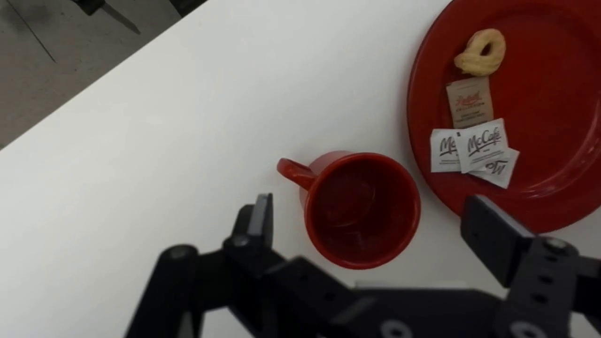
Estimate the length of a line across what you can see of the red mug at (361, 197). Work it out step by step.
Real size ≈ 8.5 cm
Opposite edges: (305, 224), (409, 174)
Size in pixels = √((409 - 305)² + (224 - 174)²) = 115 px
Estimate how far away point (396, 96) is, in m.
0.345
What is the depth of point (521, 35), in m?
0.349
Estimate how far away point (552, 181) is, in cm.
37.3
